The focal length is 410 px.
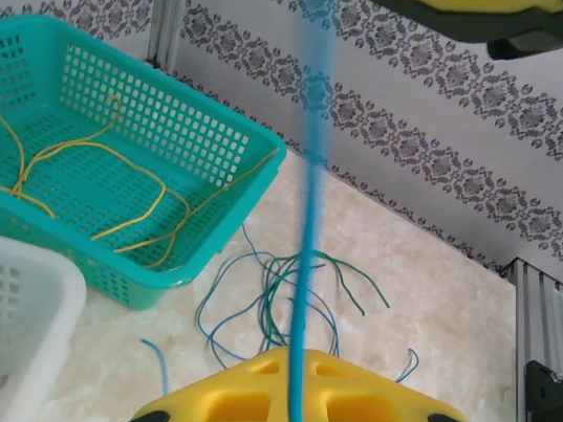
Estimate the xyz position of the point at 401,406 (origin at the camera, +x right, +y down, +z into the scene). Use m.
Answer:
(0.019, 0.032, 0.065)

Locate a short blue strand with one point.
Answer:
(163,370)

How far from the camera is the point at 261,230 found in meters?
0.521

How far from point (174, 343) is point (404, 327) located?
10.54 inches

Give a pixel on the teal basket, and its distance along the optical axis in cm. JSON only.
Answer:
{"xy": [262, 170], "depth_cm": 43.2}

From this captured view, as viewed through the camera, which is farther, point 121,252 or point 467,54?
point 467,54

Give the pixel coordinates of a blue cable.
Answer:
(307, 227)

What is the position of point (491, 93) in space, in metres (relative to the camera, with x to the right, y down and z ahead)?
(0.297, -0.166, 0.575)

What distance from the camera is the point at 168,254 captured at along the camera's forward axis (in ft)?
1.453

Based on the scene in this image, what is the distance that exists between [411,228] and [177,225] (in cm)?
35.9

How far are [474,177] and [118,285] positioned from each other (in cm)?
54.4

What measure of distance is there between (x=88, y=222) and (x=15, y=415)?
254 mm

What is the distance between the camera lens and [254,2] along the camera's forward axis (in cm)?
66.1

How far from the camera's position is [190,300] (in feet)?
1.370

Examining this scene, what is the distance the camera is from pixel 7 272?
282 mm

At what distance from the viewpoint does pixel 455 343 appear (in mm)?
493

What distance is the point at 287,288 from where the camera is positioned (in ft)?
1.538

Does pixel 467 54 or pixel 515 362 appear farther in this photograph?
pixel 467 54

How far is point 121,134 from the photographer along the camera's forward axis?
0.538 meters

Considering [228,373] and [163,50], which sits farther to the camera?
[163,50]
